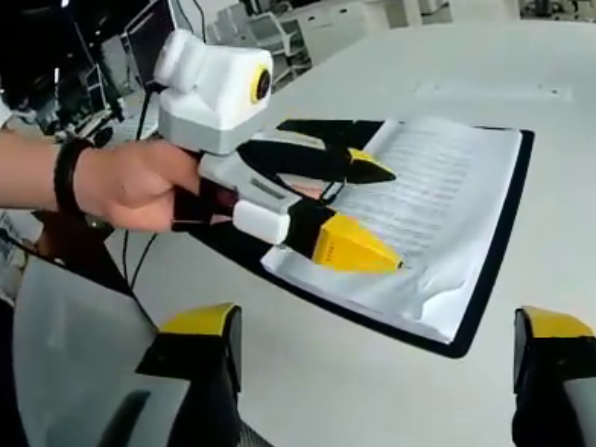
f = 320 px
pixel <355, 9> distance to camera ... 221.8 centimetres
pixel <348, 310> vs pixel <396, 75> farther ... pixel <396, 75>
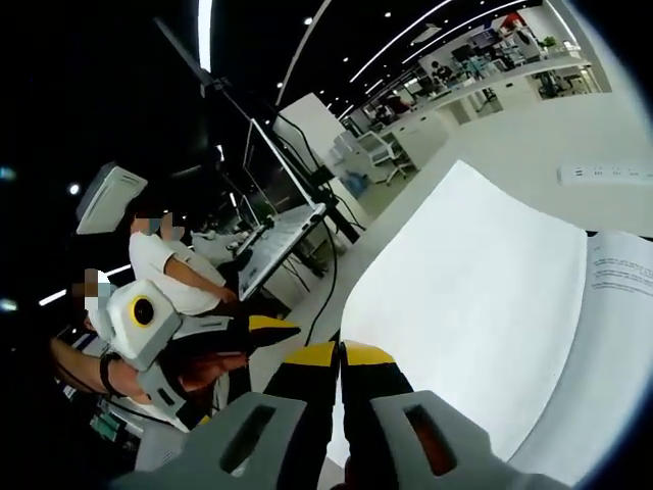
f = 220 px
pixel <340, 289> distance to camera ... 40.6 centimetres
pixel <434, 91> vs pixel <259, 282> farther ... pixel <434, 91>
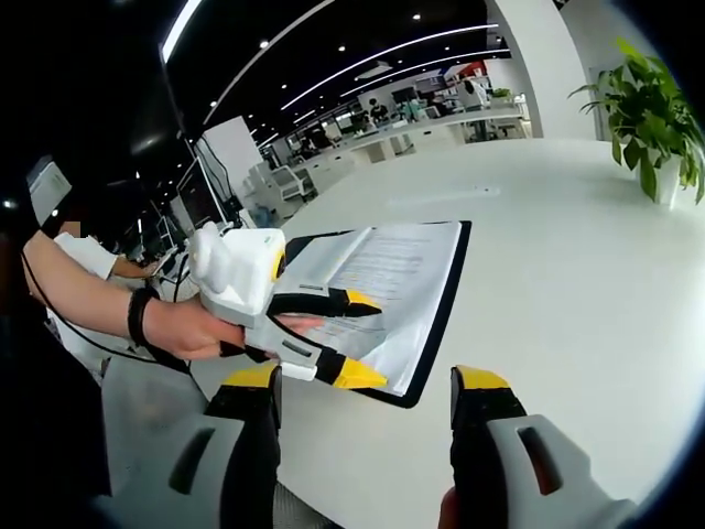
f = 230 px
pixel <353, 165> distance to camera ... 255.0 centimetres
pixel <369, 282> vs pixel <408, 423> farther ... pixel <369, 282>
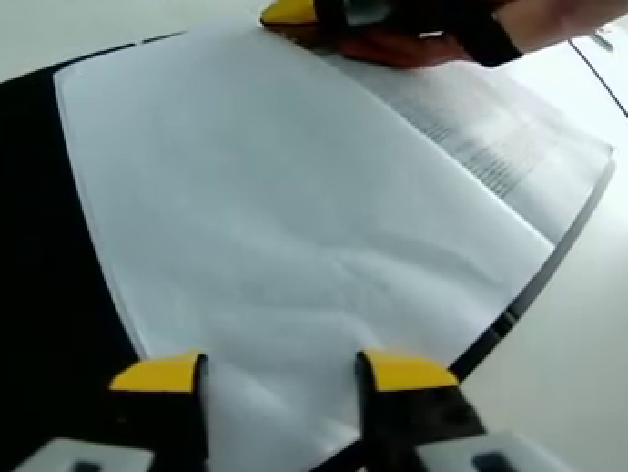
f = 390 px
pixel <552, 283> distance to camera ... 17.8 centimetres
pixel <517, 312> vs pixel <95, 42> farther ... pixel <95, 42>
